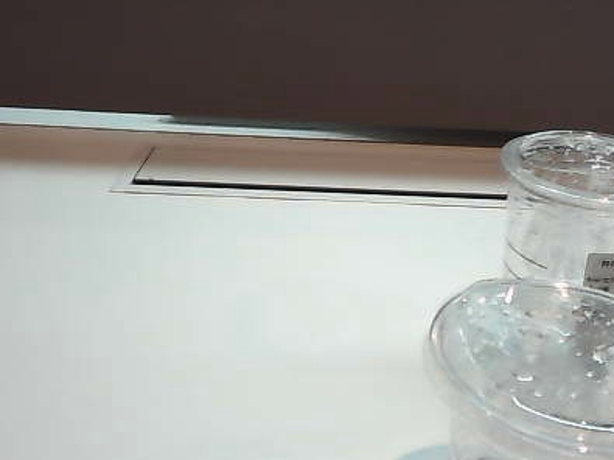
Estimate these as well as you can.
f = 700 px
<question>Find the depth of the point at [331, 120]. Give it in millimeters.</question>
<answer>718 millimeters</answer>
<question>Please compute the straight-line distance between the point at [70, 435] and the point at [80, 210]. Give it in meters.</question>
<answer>0.257 meters</answer>
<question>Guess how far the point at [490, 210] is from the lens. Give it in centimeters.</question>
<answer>59.5 centimeters</answer>
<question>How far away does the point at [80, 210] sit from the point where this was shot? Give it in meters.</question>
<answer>0.568 meters</answer>
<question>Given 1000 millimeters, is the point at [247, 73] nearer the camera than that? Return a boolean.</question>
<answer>True</answer>
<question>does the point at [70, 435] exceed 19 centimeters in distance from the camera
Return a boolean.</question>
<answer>True</answer>
